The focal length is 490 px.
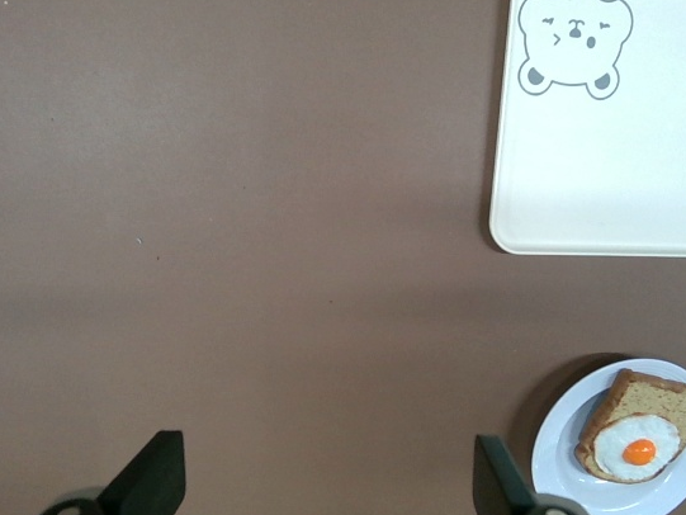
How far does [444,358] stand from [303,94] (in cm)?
30.1

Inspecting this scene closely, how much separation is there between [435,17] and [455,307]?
0.917 feet

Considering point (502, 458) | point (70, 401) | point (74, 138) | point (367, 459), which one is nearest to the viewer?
point (502, 458)

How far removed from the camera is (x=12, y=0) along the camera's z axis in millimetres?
421

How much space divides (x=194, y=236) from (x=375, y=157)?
18.7 centimetres

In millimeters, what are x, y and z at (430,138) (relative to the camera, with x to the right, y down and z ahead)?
(84, -113, 473)

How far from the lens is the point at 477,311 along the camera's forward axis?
20.14 inches

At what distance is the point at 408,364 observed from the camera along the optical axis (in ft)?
1.69

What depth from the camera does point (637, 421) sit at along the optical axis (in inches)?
19.83

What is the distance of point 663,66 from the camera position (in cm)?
47.7

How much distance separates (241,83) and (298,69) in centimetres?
5.3

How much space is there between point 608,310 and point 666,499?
9.62 inches

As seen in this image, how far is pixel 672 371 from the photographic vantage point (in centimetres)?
50.7

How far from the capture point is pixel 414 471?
54.1 cm

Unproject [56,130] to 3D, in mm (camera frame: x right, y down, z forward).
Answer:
(-251, -112, 442)

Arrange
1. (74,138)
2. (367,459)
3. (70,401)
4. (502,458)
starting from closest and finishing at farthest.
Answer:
1. (502,458)
2. (74,138)
3. (70,401)
4. (367,459)

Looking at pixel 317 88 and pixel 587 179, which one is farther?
pixel 587 179

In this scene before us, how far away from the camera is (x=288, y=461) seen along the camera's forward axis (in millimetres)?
524

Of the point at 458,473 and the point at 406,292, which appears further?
the point at 458,473

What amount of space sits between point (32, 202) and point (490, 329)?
1.505 feet

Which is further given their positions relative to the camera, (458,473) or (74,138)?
(458,473)

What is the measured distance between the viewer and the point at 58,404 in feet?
1.60

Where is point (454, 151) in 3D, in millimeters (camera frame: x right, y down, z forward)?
(109, -103, 477)
